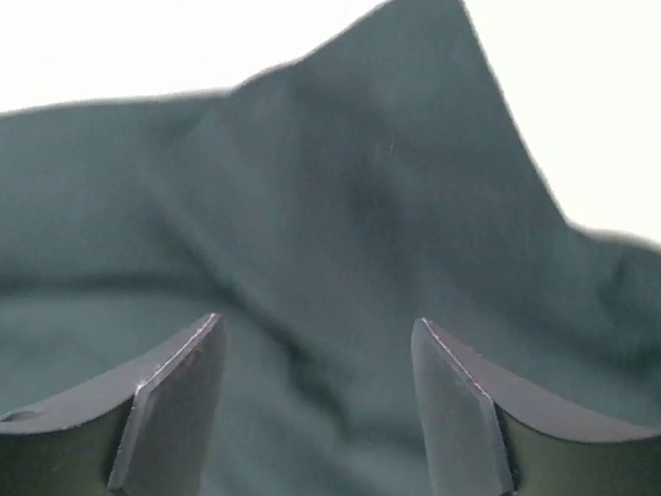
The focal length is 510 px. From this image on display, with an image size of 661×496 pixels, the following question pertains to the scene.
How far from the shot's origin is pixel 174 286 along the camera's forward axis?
27.9 centimetres

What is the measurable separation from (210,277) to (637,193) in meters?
0.214

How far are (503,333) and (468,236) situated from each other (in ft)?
0.170

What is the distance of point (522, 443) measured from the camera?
0.216 feet

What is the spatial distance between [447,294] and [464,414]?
0.541ft

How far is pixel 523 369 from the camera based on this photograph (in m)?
0.251

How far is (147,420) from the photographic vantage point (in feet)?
0.275

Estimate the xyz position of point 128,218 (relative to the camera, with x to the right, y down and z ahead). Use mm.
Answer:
(-112, -16, 278)

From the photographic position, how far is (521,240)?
0.244 metres

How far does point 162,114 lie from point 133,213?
56mm

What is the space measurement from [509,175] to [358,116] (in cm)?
7.8

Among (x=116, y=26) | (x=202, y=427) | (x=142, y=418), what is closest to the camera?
(x=142, y=418)

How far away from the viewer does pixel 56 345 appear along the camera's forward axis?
0.296 meters

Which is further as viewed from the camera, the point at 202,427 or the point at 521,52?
the point at 521,52

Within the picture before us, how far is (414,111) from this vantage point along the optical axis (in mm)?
246

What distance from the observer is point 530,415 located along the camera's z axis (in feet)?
0.249

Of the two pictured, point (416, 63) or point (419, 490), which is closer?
point (416, 63)

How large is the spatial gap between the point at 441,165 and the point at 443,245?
3.9cm

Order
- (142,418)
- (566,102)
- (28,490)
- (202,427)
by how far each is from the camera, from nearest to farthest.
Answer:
(28,490) → (142,418) → (202,427) → (566,102)

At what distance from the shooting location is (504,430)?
0.073 metres

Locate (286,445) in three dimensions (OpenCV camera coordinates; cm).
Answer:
(-2.5, 11.1, 27.9)

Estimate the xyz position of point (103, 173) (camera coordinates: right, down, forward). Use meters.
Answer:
(-0.125, -0.041, 0.277)

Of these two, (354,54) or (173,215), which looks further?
(173,215)
